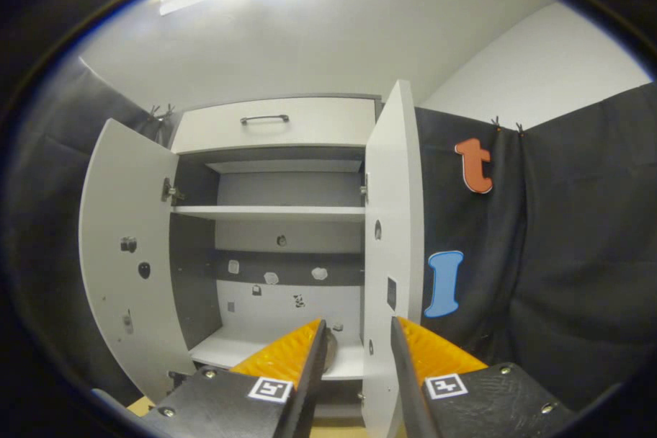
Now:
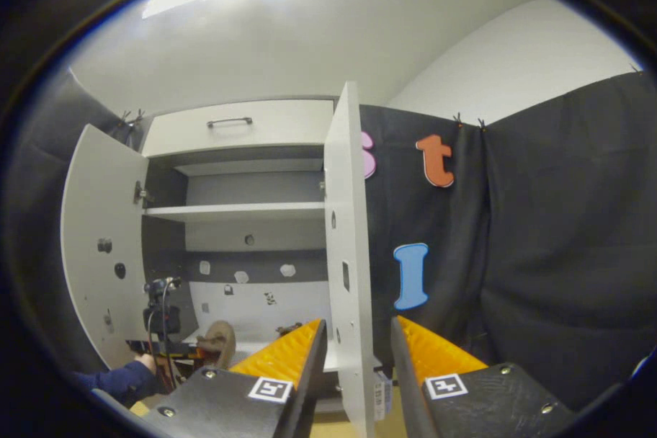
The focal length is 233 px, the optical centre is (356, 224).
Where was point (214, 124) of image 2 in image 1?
[248, 121]
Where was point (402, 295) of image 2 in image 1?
[433, 302]
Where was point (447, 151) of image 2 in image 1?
[486, 156]
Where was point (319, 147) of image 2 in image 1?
[359, 148]
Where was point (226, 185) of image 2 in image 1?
[260, 184]
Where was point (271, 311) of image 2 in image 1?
[299, 314]
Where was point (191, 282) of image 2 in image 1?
[219, 280]
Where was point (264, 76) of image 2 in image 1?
[296, 74]
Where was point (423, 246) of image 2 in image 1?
[458, 254]
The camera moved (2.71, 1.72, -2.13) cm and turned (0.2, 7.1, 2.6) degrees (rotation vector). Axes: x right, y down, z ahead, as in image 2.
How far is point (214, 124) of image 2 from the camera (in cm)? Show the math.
Same point in image 1: (248, 121)
Lens distortion: too large to triangulate
Depth ≈ 45.4 cm
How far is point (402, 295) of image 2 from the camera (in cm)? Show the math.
Same point in image 1: (433, 302)
Lens distortion: too large to triangulate
Depth ≈ 88.4 cm
